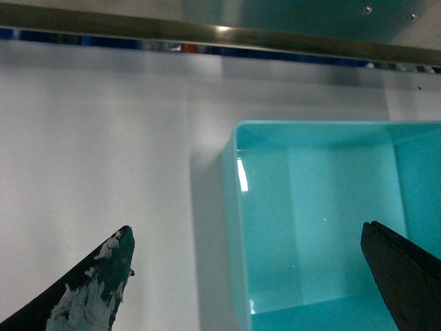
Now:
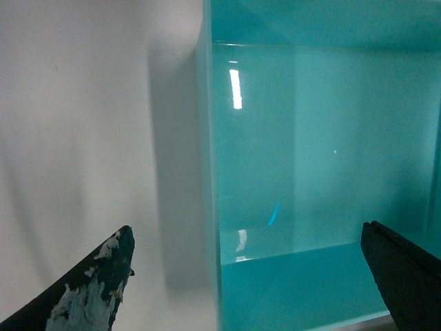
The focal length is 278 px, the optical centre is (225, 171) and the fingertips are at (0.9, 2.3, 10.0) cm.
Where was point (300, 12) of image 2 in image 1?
[288, 132]
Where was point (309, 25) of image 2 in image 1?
[294, 137]
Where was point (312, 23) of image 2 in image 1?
[296, 136]
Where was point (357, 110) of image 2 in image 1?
[335, 187]
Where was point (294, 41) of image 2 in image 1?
[285, 145]
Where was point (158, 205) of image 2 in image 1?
[196, 265]
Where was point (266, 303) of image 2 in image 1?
out of view
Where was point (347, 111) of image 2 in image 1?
[328, 188]
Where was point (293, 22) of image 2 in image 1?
[284, 137]
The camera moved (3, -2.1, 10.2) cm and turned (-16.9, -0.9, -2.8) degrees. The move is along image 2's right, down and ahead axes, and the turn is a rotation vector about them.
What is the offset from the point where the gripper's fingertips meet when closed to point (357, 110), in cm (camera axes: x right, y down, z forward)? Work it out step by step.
Match in image 1: (335, 187)
Lens distortion: small
Without the rotation = (335, 187) rotated by (16.9, 0.9, 2.8) degrees = (344, 109)
Parallax in x = 344 - 357 = -13 px
Pixels from centre = 344 - 225 = 119 px
Depth = (focal length * move right - pixels from centre * move ahead) / parallax = (278 * 3 - 119 * 10.2) / (-13) = (834 - 1213.8) / (-13) = -379.8 / (-13) = 29.2 cm
Right of the camera: about 14.0 cm
Down from the camera: about -6.5 cm
Offset = (right, down, depth) - fingertips = (14.0, -6.5, 29.2) - (0.9, 2.3, 10.0) = (13.1, -8.8, 19.2) cm
Is that point where the fingertips would close? no
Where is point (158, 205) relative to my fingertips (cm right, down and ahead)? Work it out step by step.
Match in image 1: (196, 265)
Lens distortion: small
Without the rotation = (196, 265) rotated by (16.9, 0.9, 2.8) degrees = (199, 178)
Parallax in x = 199 - 158 = 41 px
Pixels from centre = 199 - 225 = -26 px
Depth = (focal length * move right - pixels from centre * move ahead) / parallax = (278 * 3 - (-26) * 10.2) / 41 = (834 - (-265.2)) / 41 = 1099.2 / 41 = 26.8 cm
Right of the camera = (x - centre x) * depth / focal length = (158 - 225) * 26.8 / 278 = -6.5 cm
Down from the camera = (y - centre y) * depth / focal length = (205 - 171) * 26.8 / 278 = 3.3 cm
Offset = (right, down, depth) - fingertips = (-6.5, 3.3, 26.8) - (0.9, 2.3, 10.0) = (-7.4, 1.0, 16.8) cm
Is that point where the fingertips would close? no
